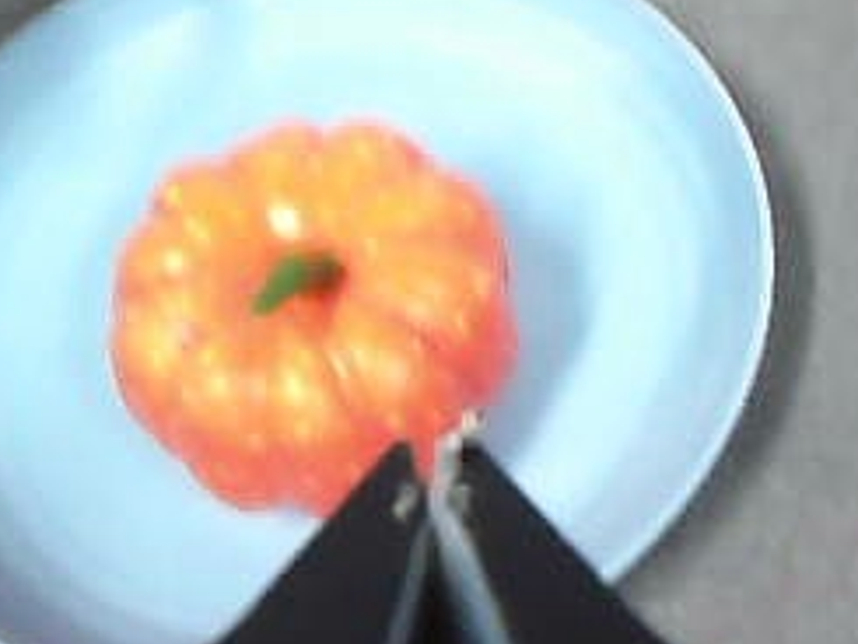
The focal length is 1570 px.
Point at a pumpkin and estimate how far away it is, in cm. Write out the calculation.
Pixel: (309, 320)
Opposite edges: (173, 452), (443, 168)
Size in the image = √((443 − 173)² + (452 − 168)²) = 392 px
Real size ≈ 7.4 cm
Depth = focal length × real size ÷ size in the image = 1570 × 7.4 ÷ 392 = 29.6 cm
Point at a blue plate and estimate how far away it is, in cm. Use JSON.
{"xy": [22, 498], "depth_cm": 33.3}
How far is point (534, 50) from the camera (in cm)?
38.1
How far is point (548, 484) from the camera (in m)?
0.323
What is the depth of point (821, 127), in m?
0.369
